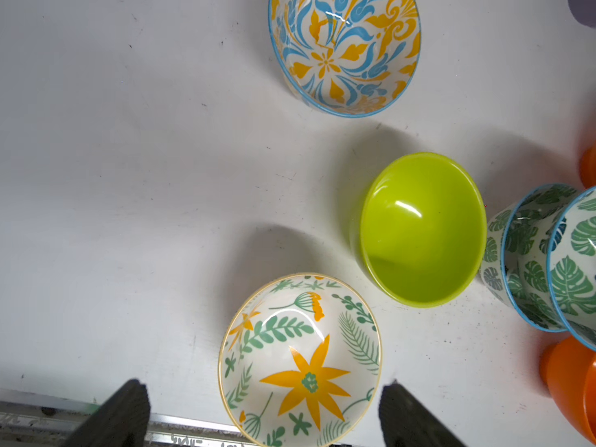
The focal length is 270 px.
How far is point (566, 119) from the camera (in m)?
0.304
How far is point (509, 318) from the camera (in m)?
0.293
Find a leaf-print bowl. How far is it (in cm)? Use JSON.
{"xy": [300, 351], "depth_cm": 23.8}
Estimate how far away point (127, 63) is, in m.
0.217
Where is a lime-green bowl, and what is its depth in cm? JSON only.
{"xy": [422, 226], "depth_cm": 24.9}
